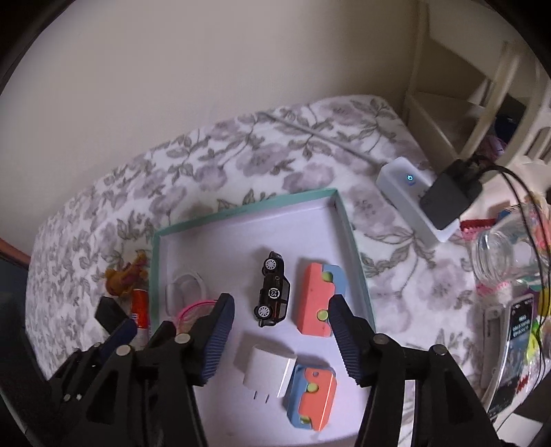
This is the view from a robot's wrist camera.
How wide do my fingers need to spread to hold the black toy car?
Options: 12 millimeters | 6 millimeters | 26 millimeters
26 millimeters
how long the black toy car in real life
Options: 47 millimeters | 23 millimeters | 33 millimeters | 67 millimeters
67 millimeters
Range to the floral blanket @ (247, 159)?
Options: 498 millimeters | 293 millimeters
293 millimeters
How far away does the black toy car sit from the point where this was shot?
Options: 103 millimeters | 182 millimeters
182 millimeters
